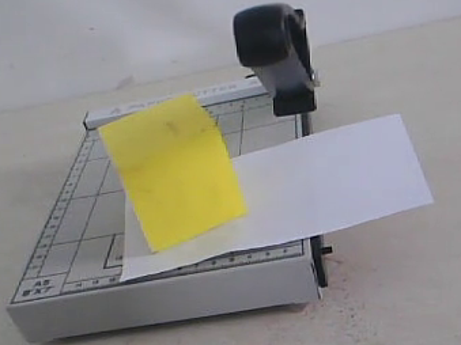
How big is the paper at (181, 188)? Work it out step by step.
True span ~ 8.1 cm
Endpoints: (150, 108), (199, 233)
Apparent span = sqrt((199 - 150)**2 + (233 - 108)**2) = 134 px
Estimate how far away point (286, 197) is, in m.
0.400
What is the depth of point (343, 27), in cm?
64.7
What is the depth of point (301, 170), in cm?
41.9
